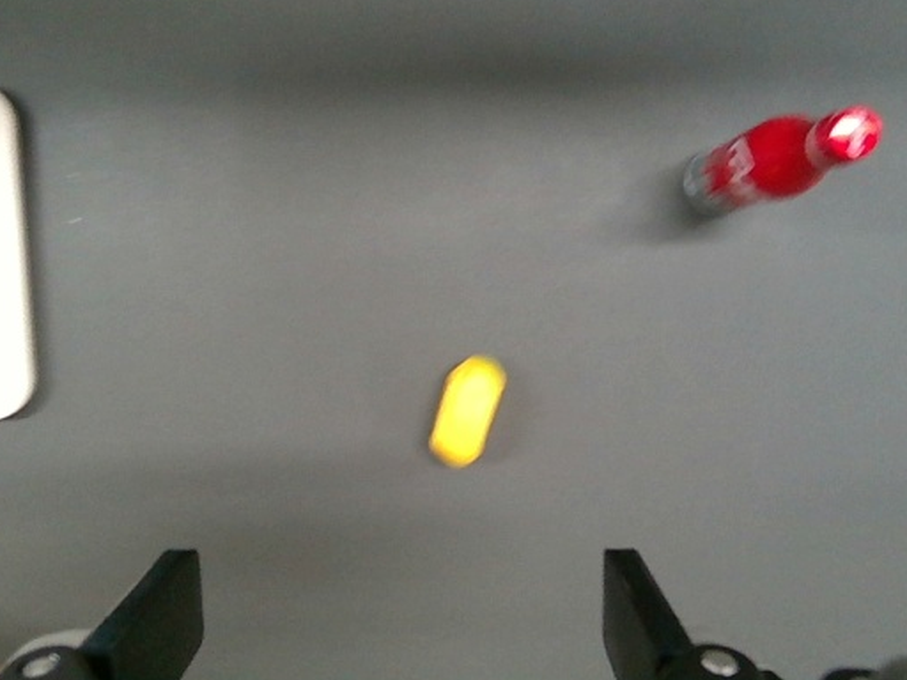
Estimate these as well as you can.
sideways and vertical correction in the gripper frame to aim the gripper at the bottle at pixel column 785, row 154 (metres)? Right 0.211 m and up 0.123 m
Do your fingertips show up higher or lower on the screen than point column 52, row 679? Higher
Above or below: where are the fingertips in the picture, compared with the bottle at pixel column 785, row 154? Below
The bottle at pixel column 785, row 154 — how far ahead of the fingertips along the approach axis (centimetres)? 25.8 cm
